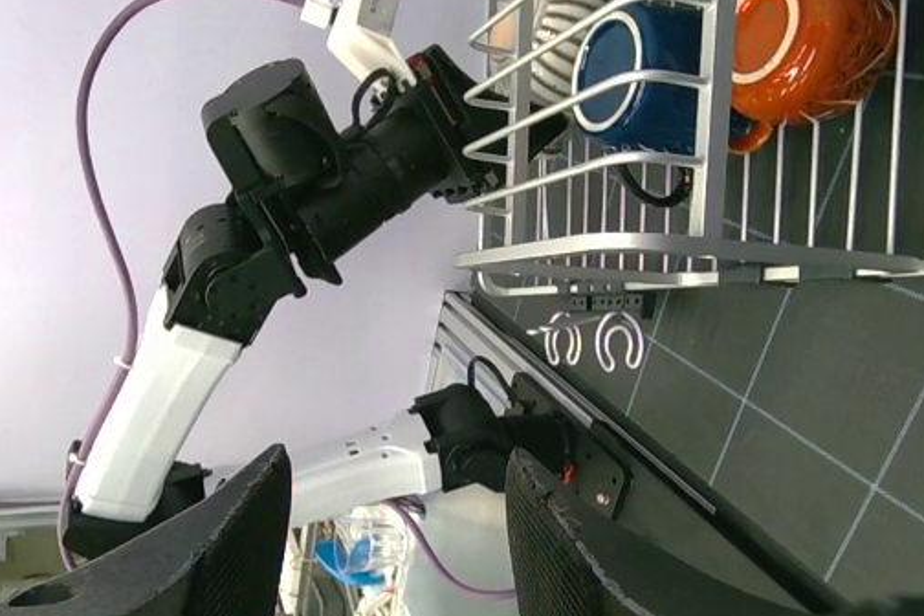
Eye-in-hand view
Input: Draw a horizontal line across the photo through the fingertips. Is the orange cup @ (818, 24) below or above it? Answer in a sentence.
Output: The orange cup @ (818, 24) appears above the fingertips in the photo.
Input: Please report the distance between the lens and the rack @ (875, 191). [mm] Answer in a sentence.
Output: Judging by eye, the rack @ (875, 191) is 409 mm from the camera.
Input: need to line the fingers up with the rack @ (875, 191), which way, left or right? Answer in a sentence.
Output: In this image, the rack @ (875, 191) sits on the gripper's right.
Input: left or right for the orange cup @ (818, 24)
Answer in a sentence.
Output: Aligning the TCP with the orange cup @ (818, 24) requires a shift to the right.
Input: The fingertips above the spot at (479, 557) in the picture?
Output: Yes.
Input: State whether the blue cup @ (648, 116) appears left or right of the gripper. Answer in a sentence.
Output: For alignment with the blue cup @ (648, 116), the direction of travel is right.
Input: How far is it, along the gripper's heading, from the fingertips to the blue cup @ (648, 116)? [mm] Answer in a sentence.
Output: Counting only the direction the gripper points, the blue cup @ (648, 116) is ahead of the jaw tips by 300 mm.
